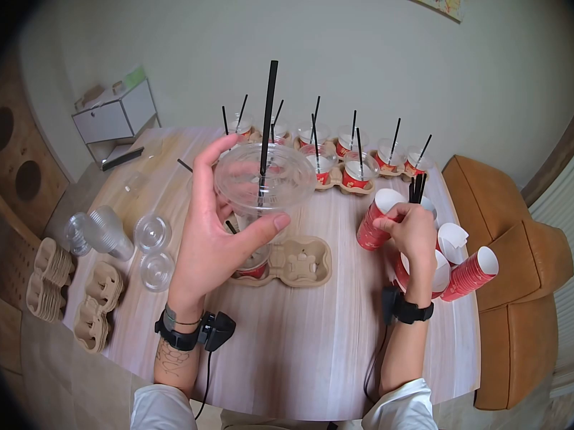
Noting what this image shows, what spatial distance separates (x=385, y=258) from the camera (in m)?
0.48

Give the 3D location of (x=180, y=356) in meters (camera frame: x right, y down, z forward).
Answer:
(-0.148, 0.190, 0.228)

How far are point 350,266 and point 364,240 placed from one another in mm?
65

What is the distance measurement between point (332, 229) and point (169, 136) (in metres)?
0.68

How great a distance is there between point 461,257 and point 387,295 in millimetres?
338

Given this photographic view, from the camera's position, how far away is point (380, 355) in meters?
0.32

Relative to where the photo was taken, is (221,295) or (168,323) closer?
(168,323)

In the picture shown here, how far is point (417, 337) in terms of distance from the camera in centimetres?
26.6

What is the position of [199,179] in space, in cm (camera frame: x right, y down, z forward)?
(-8.2, -3.3, 19.2)

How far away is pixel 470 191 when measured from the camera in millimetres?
1238

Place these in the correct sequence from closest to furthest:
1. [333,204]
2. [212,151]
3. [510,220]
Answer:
[212,151] < [333,204] < [510,220]

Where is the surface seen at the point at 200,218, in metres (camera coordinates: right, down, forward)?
(-0.077, 0.003, 0.187)

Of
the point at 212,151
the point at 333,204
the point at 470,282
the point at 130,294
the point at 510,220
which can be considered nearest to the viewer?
the point at 212,151

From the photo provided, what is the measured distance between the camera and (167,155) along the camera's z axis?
0.65 metres

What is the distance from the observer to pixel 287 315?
401 millimetres

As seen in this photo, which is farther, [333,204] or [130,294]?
[333,204]

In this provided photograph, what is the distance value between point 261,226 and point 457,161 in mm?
1939

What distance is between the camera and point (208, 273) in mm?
182

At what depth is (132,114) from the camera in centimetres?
126.9

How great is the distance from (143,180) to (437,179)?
3.239 feet

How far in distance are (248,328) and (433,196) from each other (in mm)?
660

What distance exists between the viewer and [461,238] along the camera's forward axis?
0.47 metres
